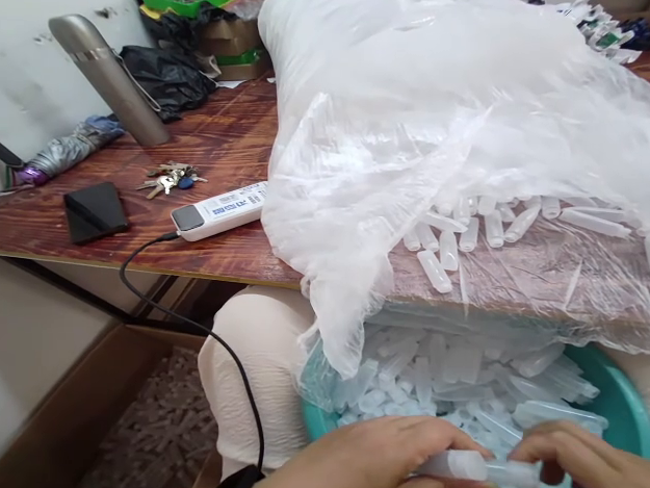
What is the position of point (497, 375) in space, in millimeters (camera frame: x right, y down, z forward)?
(188, 190, 345)

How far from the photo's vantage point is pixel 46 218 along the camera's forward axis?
51.5 centimetres

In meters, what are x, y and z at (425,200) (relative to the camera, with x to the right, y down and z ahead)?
(0.082, -0.047, 0.268)

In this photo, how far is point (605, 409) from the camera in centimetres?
29.2

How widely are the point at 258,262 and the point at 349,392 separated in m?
0.217

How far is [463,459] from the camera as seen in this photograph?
19.0 centimetres

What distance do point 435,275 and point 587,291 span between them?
14.0cm

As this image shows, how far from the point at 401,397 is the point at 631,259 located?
0.308m

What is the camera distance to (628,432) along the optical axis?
261 millimetres

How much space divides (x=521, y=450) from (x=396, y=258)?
23.3 centimetres

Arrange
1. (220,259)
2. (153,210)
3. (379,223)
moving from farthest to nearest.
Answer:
(153,210) → (220,259) → (379,223)

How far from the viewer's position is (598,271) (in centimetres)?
32.1

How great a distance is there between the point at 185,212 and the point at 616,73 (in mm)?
561

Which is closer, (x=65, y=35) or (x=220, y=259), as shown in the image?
(x=220, y=259)

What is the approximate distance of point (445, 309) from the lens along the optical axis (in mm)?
316

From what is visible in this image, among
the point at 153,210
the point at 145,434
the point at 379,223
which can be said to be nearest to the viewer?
the point at 379,223

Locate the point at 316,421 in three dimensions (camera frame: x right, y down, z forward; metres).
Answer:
(-0.007, 0.206, 0.277)

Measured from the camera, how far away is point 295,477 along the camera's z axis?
194mm

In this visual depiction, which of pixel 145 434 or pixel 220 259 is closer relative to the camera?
pixel 220 259

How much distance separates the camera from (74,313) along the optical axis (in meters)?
0.733

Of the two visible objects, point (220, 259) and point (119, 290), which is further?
point (119, 290)

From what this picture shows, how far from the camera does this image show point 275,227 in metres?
0.377

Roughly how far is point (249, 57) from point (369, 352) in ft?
3.246
